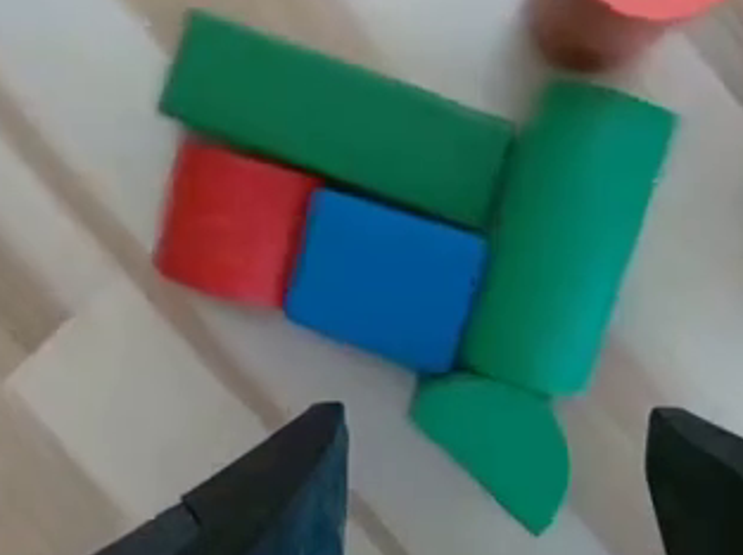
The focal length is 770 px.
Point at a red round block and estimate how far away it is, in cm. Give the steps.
Location: (238, 198)
Edges: (210, 292), (252, 158)
Span in the image = √((252 − 210)² + (292 − 158)²) = 140 px
Physical span ≈ 3.0 cm
Depth = focal length × physical span ÷ span in the image = 770 × 3.0 ÷ 140 = 16.5 cm
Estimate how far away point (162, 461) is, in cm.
19.2
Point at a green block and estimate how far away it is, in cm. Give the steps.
Location: (295, 107)
Edges: (174, 63), (496, 177)
Span in the image = √((496 − 174)² + (177 − 63)²) = 342 px
Physical span ≈ 7.2 cm
Depth = focal length × physical span ÷ span in the image = 770 × 7.2 ÷ 342 = 16.2 cm
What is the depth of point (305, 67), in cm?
16.1
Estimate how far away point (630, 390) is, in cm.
18.3
